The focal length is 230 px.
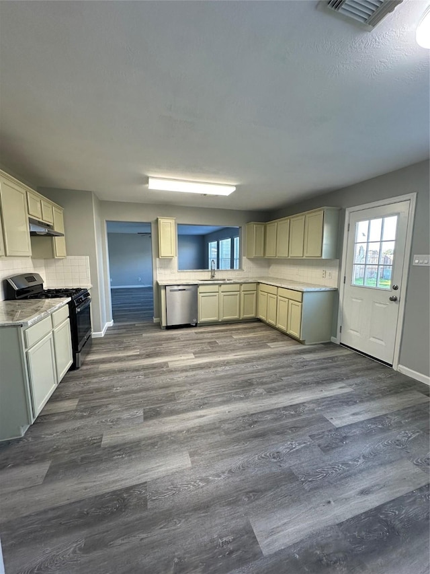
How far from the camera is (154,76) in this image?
140cm

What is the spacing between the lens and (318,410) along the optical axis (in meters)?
2.19

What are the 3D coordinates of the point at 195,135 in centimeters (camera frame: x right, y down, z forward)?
(-17, -136, 208)

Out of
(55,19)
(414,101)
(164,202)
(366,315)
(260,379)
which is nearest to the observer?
(55,19)

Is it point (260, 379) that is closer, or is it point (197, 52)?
point (197, 52)

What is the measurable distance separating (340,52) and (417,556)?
102 inches

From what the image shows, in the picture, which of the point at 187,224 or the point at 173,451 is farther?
the point at 187,224

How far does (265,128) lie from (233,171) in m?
1.02

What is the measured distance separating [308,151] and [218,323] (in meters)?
3.53

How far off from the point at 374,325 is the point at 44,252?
15.9 ft

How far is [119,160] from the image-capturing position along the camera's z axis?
2.60 meters

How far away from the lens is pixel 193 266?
38.4ft

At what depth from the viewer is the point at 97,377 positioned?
2758 mm

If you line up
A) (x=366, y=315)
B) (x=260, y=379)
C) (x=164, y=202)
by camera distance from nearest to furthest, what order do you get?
(x=260, y=379) < (x=366, y=315) < (x=164, y=202)

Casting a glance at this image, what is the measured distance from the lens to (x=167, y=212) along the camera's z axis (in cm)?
489

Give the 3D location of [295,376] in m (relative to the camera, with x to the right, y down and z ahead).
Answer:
(0.97, 1.08, 2.80)

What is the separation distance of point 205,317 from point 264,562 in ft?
12.5

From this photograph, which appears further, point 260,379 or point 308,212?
point 308,212

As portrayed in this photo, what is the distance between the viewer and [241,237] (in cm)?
557

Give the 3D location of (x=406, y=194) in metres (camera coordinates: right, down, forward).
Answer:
(2.29, -1.10, 2.78)

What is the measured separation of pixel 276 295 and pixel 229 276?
144 cm

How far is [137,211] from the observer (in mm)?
4719

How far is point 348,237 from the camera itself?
141 inches
